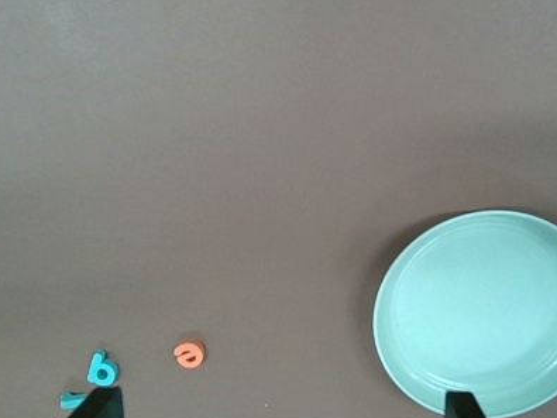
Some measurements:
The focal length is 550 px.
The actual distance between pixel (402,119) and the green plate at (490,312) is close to 7.5 in.
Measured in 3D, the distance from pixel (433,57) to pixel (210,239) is 9.5 in.
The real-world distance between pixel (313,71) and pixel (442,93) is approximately 4.2 in.
